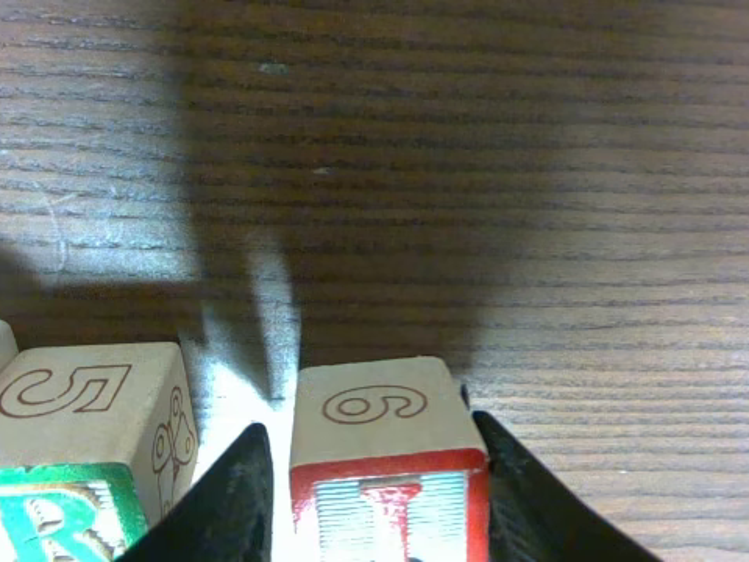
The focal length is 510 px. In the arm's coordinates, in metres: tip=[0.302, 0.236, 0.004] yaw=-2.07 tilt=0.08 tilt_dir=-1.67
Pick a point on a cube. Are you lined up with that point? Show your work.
Cube: at (389, 458)
Spot straight below the gripper: (357, 465)
Offset right in the picture ≈ 0.004 m
Offset up in the picture ≈ 0.014 m
Picture right, in the arm's axes = (cos(yaw), sin(yaw)) = (cos(-2.07), sin(-2.07)) = (-0.479, -0.878)
Picture up, in the arm's axes = (-sin(yaw), cos(yaw)) = (0.878, -0.479)
Move = offset right × picture right + offset up × picture up = 0.004 × (-0.479, -0.878) + 0.014 × (0.878, -0.479) = (0.010, -0.010) m
New position = tip + move = (0.302, 0.236) + (0.010, -0.010) = (0.312, 0.226) m
Length of the move = √(0.010² + (-0.010)²) = 0.014 m
Lined up (within 0.02 m)? 0.014 < 0.02, so yes
